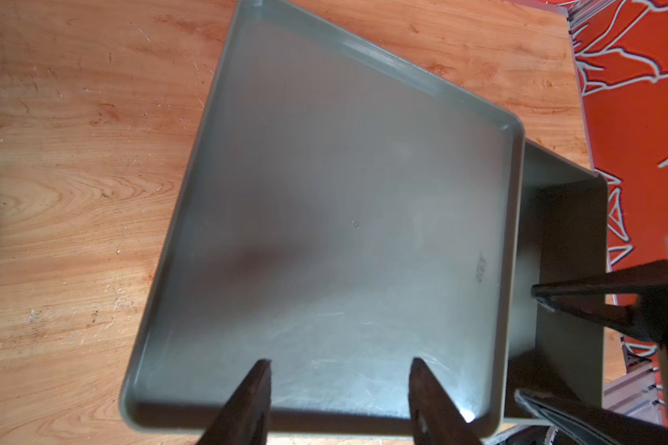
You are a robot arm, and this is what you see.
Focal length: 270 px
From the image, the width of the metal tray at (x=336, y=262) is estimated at 19.9 cm.
